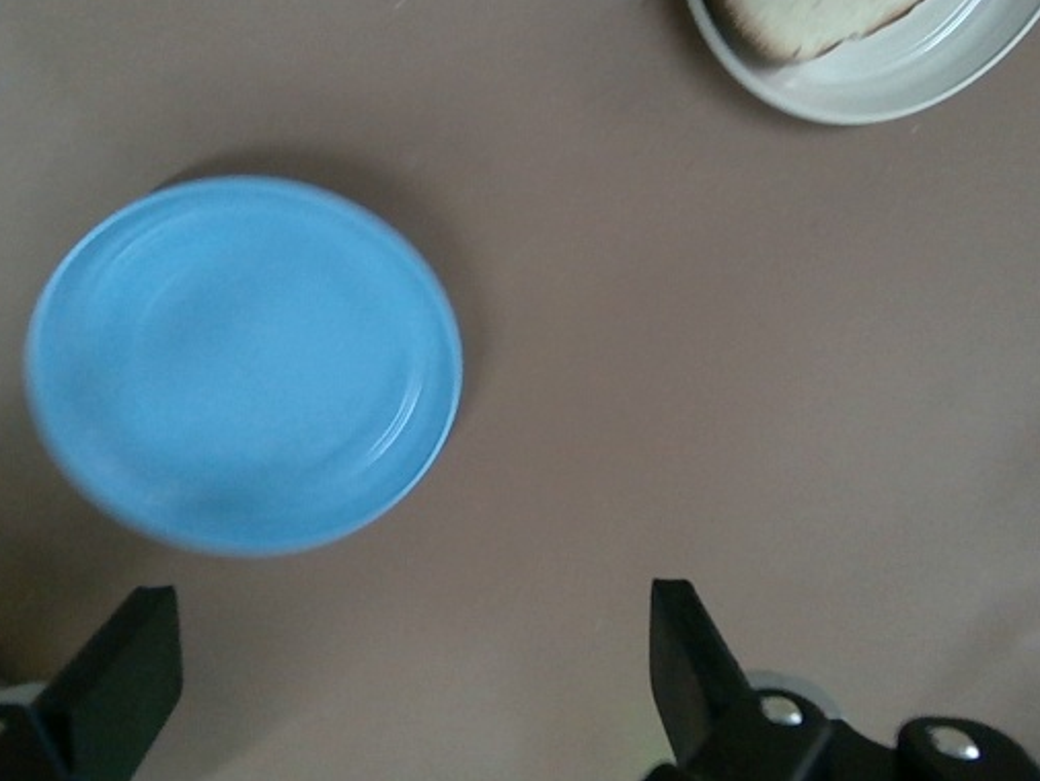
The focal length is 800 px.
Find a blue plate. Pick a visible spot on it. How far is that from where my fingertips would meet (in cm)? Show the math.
Where the fingertips would meet: pixel (421, 599), depth ≈ 16.4 cm
Blue plate: pixel (243, 346), depth ≈ 38.9 cm
Forward = object depth − fingertip depth = 38.9 − 16.4 = 22.5 cm
Right of the fingertips ≈ -10.1 cm
Down from the fingertips ≈ -3.9 cm
Distance = √(forward² + right² + down²) = √(22.5² + (-10.1)² + (-3.9)²) = 25.0 cm
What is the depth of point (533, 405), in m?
0.435
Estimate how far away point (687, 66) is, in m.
0.379
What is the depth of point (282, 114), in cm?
35.8
